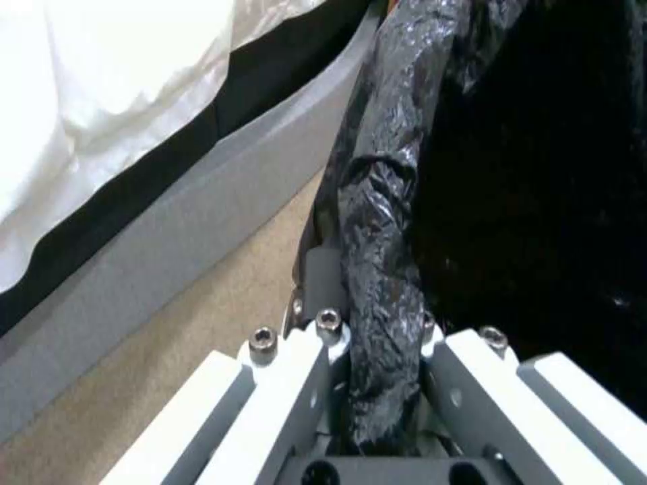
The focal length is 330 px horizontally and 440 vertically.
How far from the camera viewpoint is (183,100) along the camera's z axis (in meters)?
0.388

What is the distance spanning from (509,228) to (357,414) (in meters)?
0.186

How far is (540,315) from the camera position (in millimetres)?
232

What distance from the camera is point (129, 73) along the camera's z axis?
0.311 meters

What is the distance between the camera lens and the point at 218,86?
0.435 metres

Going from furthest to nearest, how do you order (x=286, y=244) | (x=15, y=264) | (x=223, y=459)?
1. (x=286, y=244)
2. (x=15, y=264)
3. (x=223, y=459)

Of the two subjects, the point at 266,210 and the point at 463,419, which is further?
the point at 266,210

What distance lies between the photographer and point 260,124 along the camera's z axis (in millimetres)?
641

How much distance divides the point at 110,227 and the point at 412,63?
1.473ft

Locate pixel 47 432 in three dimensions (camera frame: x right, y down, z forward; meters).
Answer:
(-0.403, 0.211, 0.473)

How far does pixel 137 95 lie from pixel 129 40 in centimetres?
4.0

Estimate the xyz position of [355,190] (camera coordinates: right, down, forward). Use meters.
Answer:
(0.011, -0.012, 0.108)

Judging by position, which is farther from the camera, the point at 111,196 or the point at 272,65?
the point at 272,65

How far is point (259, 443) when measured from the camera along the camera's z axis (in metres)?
0.064

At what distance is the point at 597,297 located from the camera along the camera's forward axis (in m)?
0.215

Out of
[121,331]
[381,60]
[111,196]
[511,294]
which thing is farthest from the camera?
[121,331]

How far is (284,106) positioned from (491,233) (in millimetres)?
540

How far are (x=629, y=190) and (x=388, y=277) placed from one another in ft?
0.570

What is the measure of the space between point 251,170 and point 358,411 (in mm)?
584

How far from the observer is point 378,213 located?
10.3 centimetres

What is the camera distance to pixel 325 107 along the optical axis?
77.1 cm

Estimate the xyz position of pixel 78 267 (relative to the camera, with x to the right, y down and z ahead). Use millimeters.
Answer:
(-310, 25, 410)
